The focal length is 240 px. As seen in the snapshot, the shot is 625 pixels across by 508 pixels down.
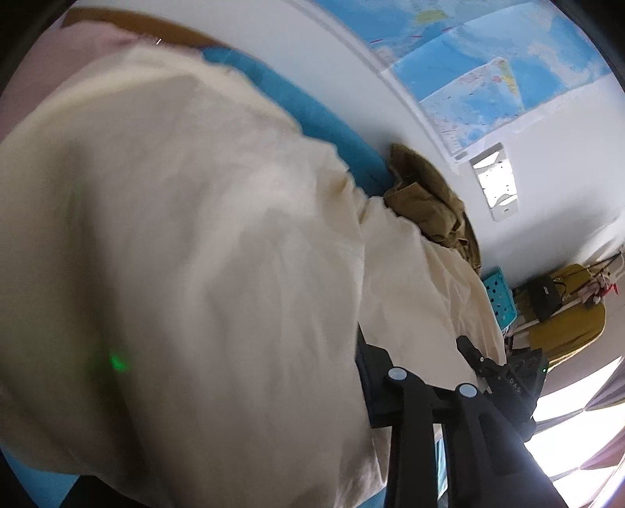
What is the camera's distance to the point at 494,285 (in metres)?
0.726

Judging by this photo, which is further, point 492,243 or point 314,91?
point 492,243

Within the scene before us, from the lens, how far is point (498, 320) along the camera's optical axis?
2.171 feet

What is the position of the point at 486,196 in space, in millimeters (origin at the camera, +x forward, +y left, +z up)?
(437, -401, 161)

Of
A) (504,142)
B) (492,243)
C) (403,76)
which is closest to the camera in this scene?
(403,76)

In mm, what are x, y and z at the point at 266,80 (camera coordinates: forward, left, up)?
(236, 62, 239)

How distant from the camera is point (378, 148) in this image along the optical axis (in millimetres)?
361

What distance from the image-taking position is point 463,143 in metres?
0.329

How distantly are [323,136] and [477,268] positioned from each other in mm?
378

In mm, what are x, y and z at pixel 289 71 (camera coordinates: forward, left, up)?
(245, 35, 264)

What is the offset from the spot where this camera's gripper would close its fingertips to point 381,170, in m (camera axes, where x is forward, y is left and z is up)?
(0.237, -0.112, 0.194)

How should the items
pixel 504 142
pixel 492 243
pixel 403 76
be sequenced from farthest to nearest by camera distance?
pixel 492 243, pixel 504 142, pixel 403 76

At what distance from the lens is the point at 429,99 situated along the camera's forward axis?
0.878 feet

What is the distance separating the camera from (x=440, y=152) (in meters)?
0.357

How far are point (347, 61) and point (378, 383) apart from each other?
351 mm

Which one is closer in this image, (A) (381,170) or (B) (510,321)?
(A) (381,170)

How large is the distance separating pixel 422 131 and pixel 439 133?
1.29 inches

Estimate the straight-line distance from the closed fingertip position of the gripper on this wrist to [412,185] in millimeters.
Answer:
292

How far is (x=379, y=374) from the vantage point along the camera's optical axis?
0.080 metres

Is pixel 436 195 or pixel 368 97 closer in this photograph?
pixel 368 97

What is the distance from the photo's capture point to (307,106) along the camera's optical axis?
0.907 feet

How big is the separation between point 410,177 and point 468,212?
0.839 ft

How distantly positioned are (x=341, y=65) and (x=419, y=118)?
0.150m

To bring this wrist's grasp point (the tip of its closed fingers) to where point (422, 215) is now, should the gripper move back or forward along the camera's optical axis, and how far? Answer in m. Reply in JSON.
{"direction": "forward", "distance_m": 0.190}

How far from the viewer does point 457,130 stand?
30.8 centimetres

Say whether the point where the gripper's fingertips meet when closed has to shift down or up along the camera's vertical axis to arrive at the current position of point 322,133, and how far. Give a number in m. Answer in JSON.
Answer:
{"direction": "up", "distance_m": 0.224}

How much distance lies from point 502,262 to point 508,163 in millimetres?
517
